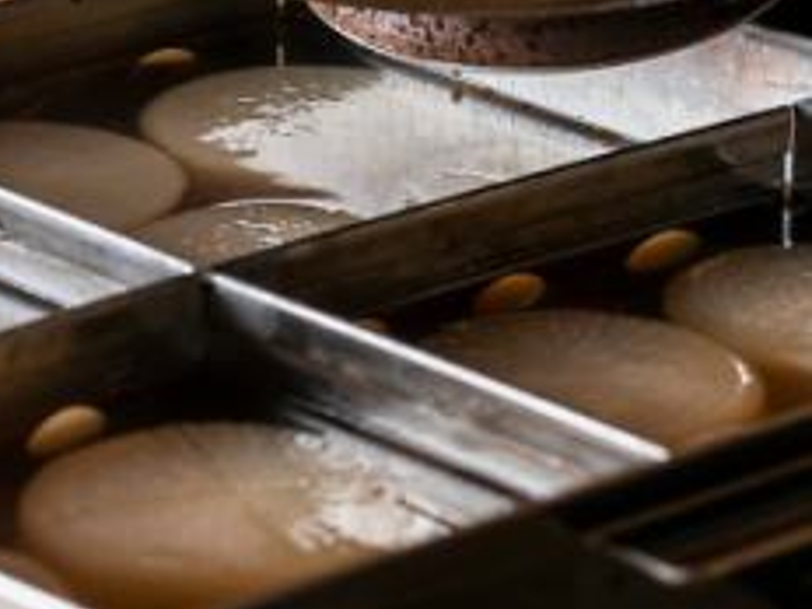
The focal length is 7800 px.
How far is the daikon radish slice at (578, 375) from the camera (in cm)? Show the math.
Endpoints: (484, 313), (758, 420)
Actual span ≈ 4.5 cm
Apparent span = √((758 − 484)² + (420 − 313)²) = 294 px
Distance = focal length × actual span / apparent span = 7800 × 4.5 / 294 = 119.4 cm
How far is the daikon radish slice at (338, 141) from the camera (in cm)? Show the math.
Endpoints: (138, 127), (593, 152)
Actual span ≈ 7.5 cm
Apparent span = √((593 − 138)² + (152 − 127)²) = 456 px
Distance = focal length × actual span / apparent span = 7800 × 7.5 / 456 = 128.3 cm
